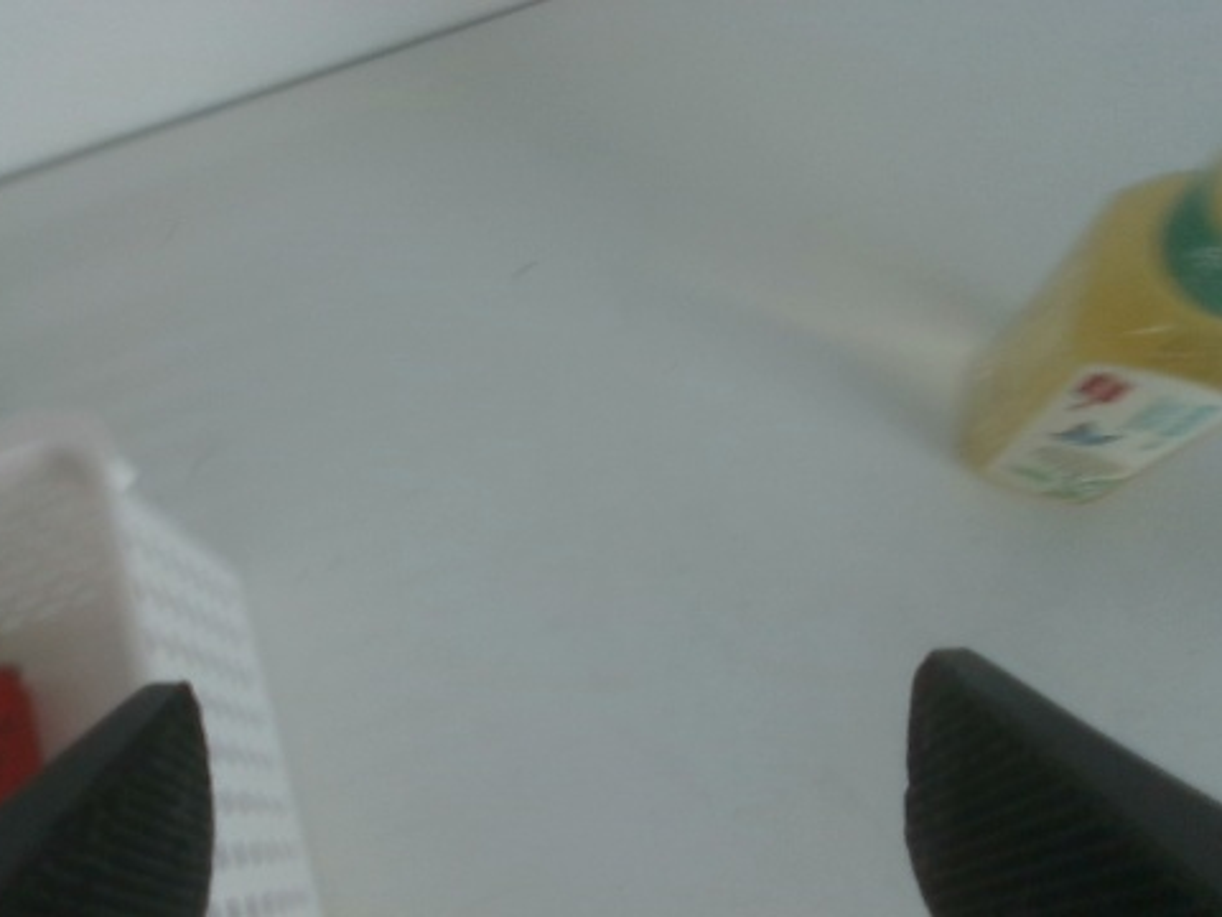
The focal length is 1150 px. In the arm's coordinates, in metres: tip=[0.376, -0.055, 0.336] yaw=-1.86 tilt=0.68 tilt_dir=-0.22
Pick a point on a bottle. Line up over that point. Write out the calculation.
Bottle: at (1169, 329)
Going straight down, the gripper lands at: (611, 810)
Offset right in the picture ≈ 0.148 m
Offset up in the picture ≈ 0.110 m
Picture right, in the arm's axes = (cos(yaw), sin(yaw)) = (cos(-1.86), sin(-1.86)) = (-0.285, -0.958)
Picture up, in the arm's axes = (-sin(yaw), cos(yaw)) = (0.958, -0.285)
Move = offset right · picture right + offset up · picture up = 0.148 · (-0.285, -0.958) + 0.110 · (0.958, -0.285) = (0.063, -0.173) m
New position = tip + move = (0.376, -0.055) + (0.063, -0.173) = (0.439, -0.228) m
Distance to move = √(0.063² + (-0.173)²) = 0.184 m
Lined up to begin with (within 0.02 m)? 0.184 ≥ 0.02, so no
